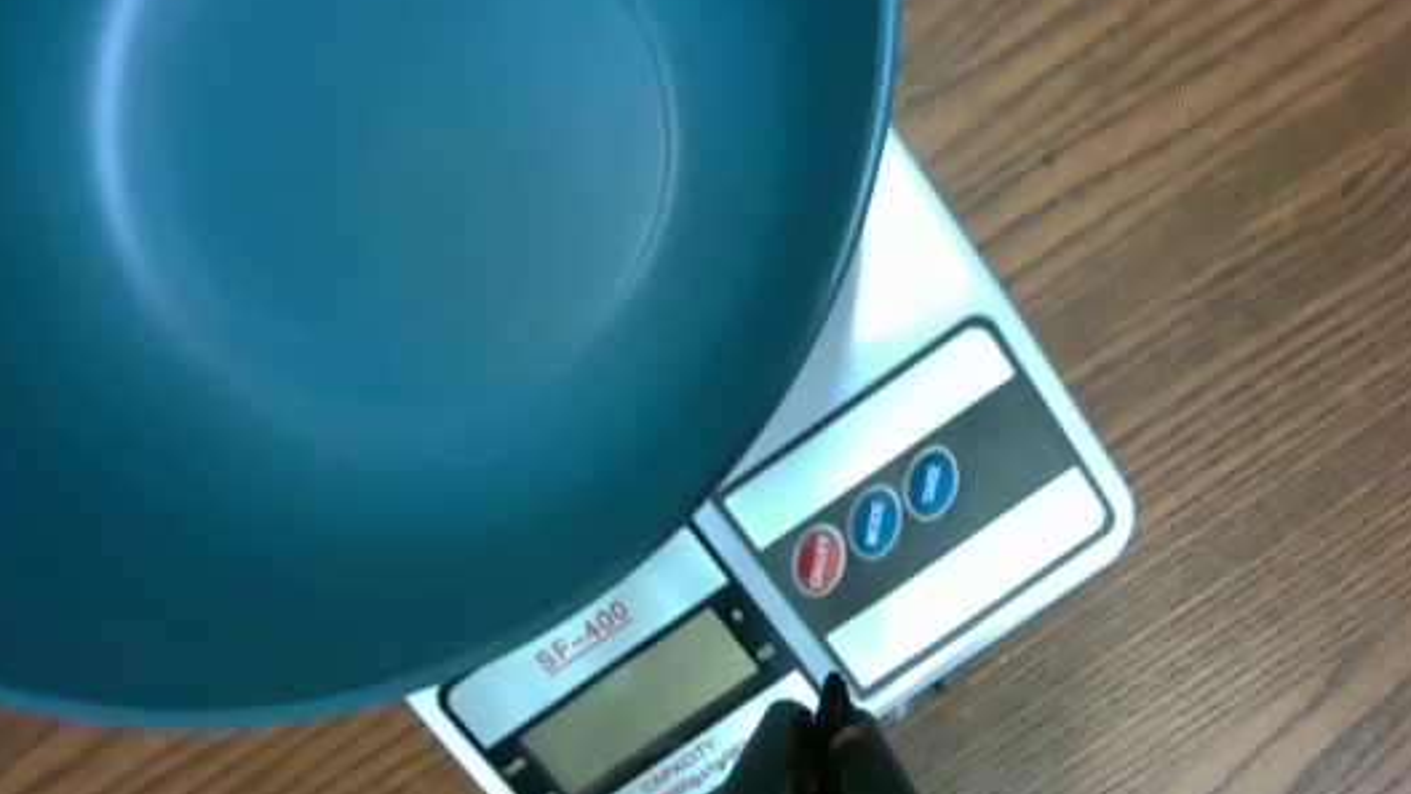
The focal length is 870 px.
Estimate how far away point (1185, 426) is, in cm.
19.9
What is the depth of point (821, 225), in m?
0.11
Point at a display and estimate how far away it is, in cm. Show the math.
Pixel: (677, 677)
Edges: (545, 767), (732, 638)
Span in the image = √((732 - 545)² + (767 - 638)²) = 227 px
Physical span ≈ 5.0 cm
Depth = focal length · physical span / span in the image = 870 · 5.0 / 227 = 19.2 cm
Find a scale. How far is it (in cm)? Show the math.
Pixel: (920, 506)
Edges: (436, 736), (1026, 330)
Span in the image = √((1026 - 436)² + (736 - 330)²) = 716 px
Physical span ≈ 15.1 cm
Depth = focal length · physical span / span in the image = 870 · 15.1 / 716 = 18.3 cm
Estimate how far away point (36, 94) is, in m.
0.15
